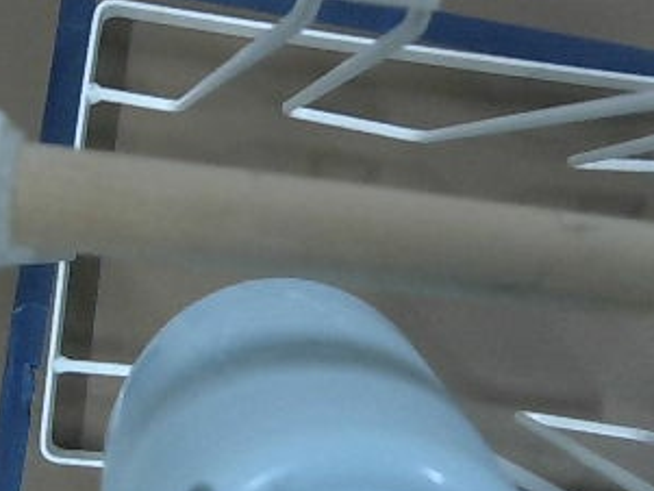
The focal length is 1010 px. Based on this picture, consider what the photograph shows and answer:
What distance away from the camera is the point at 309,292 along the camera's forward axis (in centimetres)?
19.3

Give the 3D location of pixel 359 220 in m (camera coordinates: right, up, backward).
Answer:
(0.004, 0.003, -0.129)

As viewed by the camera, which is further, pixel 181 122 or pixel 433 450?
pixel 181 122

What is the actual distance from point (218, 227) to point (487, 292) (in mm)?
37

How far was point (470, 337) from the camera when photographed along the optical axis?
309 millimetres

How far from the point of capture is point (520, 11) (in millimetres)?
314

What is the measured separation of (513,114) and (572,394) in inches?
3.41

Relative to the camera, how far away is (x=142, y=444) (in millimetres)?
150

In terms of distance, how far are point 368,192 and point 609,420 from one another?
0.209 m

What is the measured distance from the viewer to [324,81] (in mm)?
303

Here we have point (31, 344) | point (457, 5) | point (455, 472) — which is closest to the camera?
point (455, 472)

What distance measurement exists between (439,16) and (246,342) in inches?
6.89

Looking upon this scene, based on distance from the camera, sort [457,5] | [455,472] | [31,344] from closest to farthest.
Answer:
1. [455,472]
2. [31,344]
3. [457,5]

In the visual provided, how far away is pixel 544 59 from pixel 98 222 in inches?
8.66

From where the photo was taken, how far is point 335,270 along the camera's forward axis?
13.0 cm

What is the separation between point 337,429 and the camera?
0.412 ft

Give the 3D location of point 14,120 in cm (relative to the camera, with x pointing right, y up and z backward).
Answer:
(-9.1, 3.6, -28.8)

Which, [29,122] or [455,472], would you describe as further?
[29,122]

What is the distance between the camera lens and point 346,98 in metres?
0.304

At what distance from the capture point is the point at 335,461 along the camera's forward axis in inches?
4.71

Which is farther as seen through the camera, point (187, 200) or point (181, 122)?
point (181, 122)

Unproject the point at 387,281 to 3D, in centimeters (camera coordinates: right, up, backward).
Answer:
(0.8, -0.5, -13.2)

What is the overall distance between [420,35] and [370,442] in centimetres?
20.5
